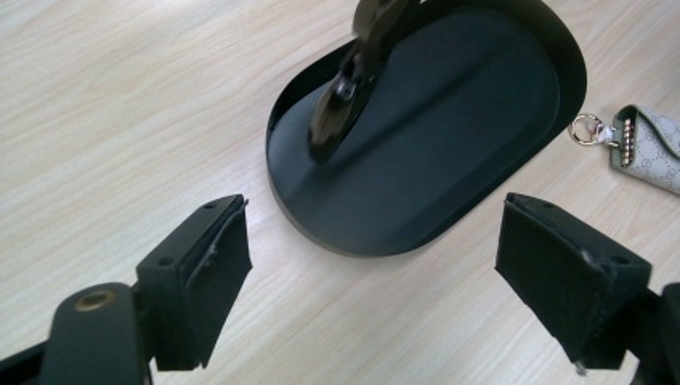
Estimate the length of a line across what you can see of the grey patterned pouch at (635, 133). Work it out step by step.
Physical size ~ 5.5 cm
Opposite edges: (621, 169), (645, 110)
Apparent size = sqrt((645 - 621)**2 + (169 - 110)**2) = 64 px
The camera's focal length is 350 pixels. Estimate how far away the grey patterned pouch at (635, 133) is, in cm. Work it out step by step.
Distance = focal length * physical size / apparent size = 350 * 5.5 / 64 = 30.1 cm
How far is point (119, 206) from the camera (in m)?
0.23
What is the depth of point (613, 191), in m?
0.31
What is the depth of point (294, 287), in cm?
24.1
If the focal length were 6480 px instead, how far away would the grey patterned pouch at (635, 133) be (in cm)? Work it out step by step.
Distance = focal length * physical size / apparent size = 6480 * 5.5 / 64 = 556.9 cm
